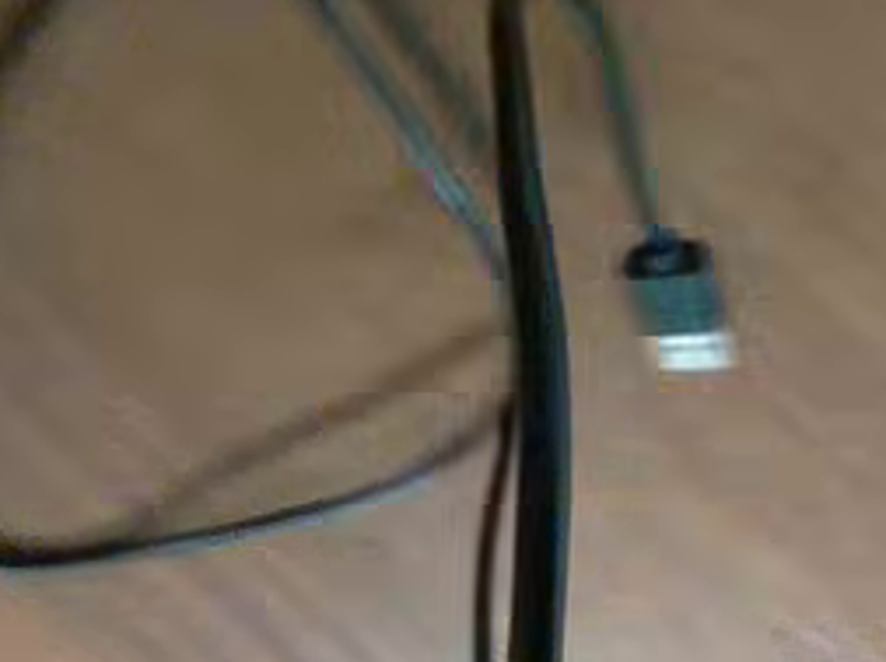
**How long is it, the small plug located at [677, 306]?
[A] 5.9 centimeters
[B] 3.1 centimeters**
B

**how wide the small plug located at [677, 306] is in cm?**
1.8 centimeters

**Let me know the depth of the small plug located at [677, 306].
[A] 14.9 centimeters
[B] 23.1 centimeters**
B

